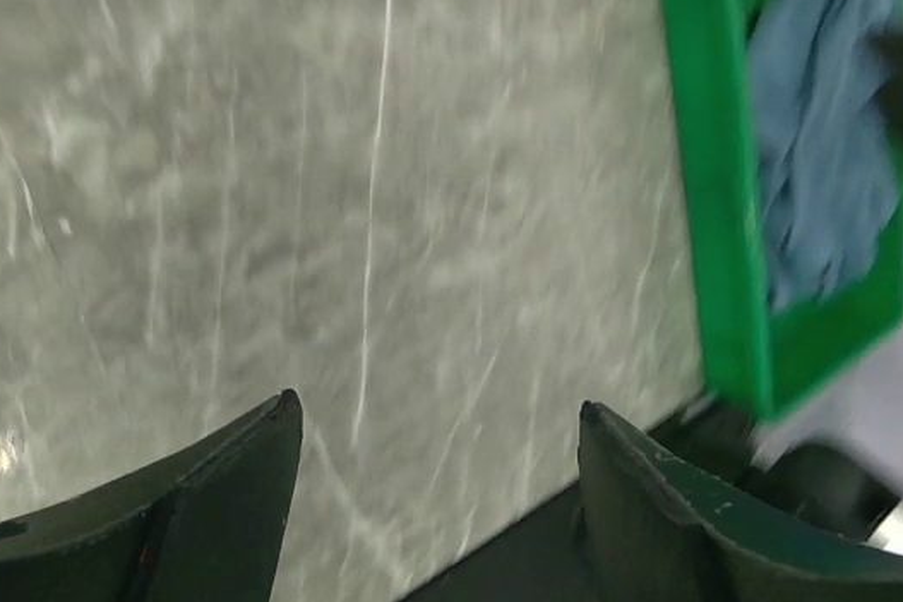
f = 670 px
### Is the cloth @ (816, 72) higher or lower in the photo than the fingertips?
higher

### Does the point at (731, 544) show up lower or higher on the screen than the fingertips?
lower

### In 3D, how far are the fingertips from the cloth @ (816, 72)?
approximately 44.3 cm

